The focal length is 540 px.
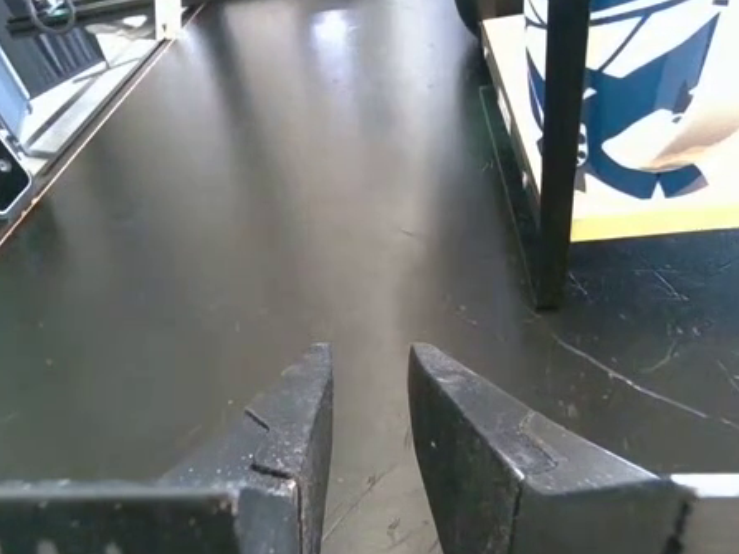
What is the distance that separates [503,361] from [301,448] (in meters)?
0.15

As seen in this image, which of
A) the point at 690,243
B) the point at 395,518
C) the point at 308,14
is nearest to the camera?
the point at 395,518

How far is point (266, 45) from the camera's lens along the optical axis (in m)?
0.51

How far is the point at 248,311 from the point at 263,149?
15.0 centimetres

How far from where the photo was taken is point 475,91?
36.7 cm

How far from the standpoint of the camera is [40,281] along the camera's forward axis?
0.29 m

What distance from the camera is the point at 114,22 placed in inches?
26.32

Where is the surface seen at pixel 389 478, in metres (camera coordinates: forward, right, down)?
(0.180, 0.006, 0.068)

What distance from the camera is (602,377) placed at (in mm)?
197

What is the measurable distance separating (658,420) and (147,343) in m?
0.21

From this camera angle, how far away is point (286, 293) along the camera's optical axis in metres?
0.25

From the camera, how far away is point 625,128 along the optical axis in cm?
16.8

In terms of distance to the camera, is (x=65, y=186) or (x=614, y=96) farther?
(x=65, y=186)

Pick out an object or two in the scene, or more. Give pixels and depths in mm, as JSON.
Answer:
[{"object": "blue-patterned mug", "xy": [640, 78], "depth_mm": 156}, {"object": "rack post", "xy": [557, 152], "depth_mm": 175}]

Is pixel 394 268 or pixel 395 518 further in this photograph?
pixel 394 268

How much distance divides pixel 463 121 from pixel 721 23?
0.20 m

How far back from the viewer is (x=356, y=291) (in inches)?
9.65

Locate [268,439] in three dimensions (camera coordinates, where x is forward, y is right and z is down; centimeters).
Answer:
(6.7, -1.3, 2.0)
